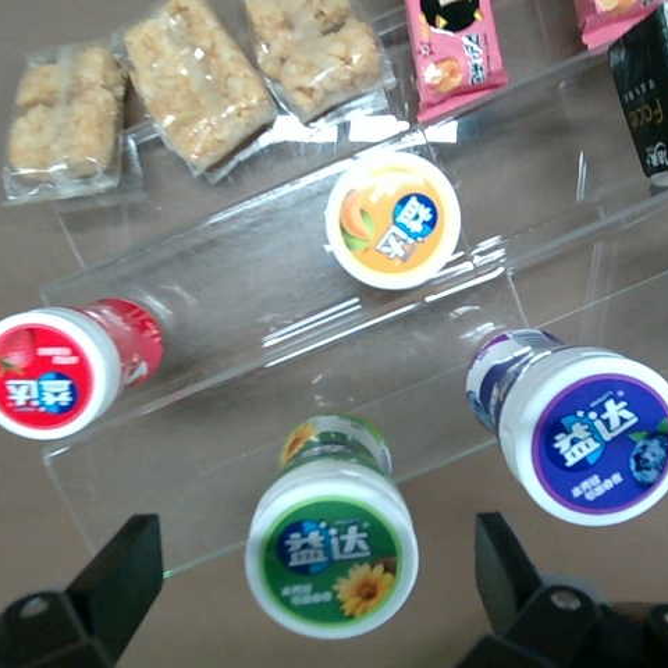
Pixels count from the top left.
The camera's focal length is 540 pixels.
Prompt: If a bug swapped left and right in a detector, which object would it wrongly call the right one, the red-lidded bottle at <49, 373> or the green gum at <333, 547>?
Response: the red-lidded bottle

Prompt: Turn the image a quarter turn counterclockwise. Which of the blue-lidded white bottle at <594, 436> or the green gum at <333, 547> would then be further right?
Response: the green gum

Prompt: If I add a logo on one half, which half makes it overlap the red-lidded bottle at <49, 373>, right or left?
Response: left

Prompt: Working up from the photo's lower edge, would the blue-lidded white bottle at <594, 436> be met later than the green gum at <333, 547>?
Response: yes

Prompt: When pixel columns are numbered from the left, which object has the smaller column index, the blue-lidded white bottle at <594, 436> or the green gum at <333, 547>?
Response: the green gum

